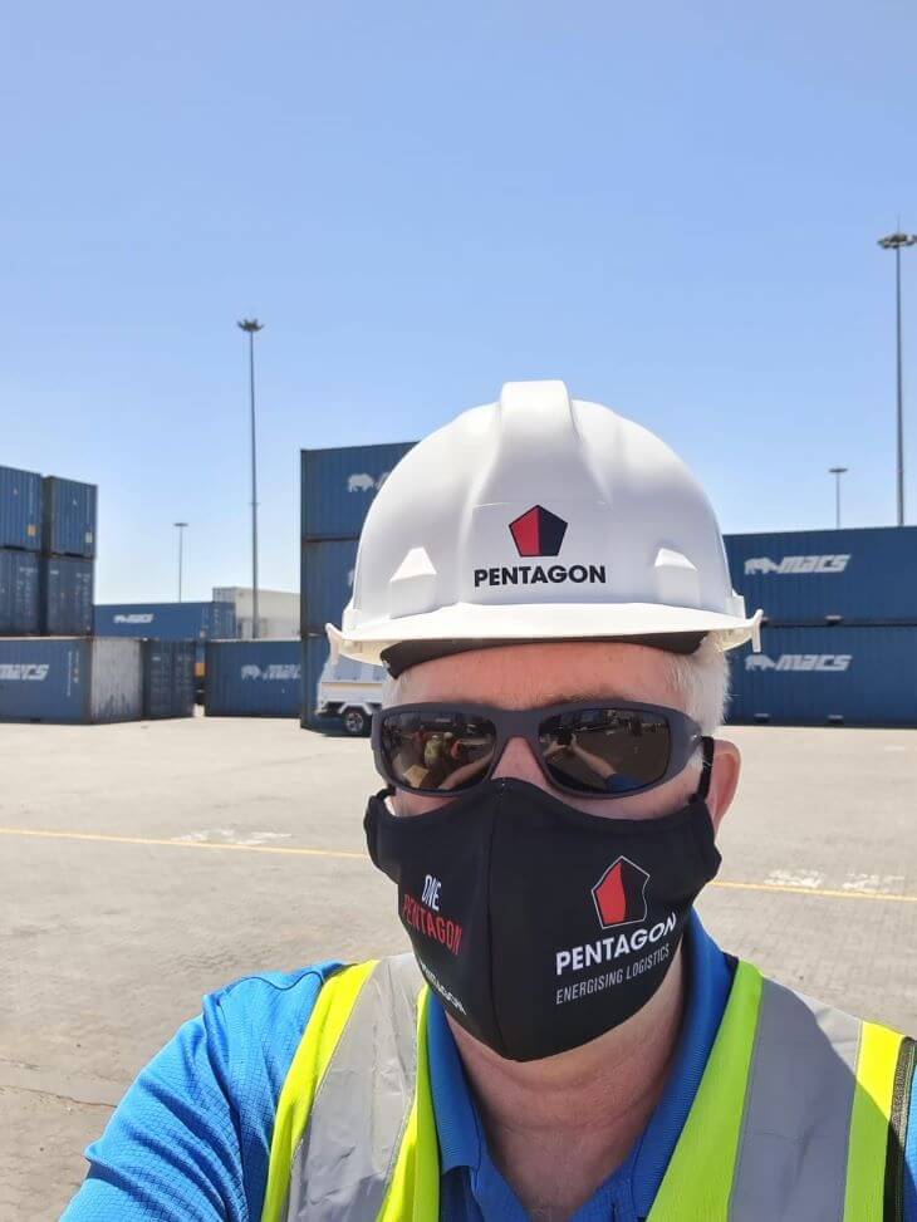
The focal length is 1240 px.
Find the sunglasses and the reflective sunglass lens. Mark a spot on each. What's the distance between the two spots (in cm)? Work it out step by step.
Sunglasses: pixel (550, 736), depth ≈ 60.7 cm
Reflective sunglass lens: pixel (606, 750), depth ≈ 60.4 cm
Gap across the image ≈ 2.7 cm
Depth gap = 60.7 - 60.4 = 0.3 cm
Distance = √(gap across the image² + depth gap²) = √(2.7² + 0.3²) = 2.7 cm
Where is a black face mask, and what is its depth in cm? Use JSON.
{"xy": [543, 908], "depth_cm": 58.0}
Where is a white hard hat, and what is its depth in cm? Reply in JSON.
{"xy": [537, 540], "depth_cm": 64.1}
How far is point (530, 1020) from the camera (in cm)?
56.9
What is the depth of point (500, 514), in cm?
64.5
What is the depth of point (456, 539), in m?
0.663
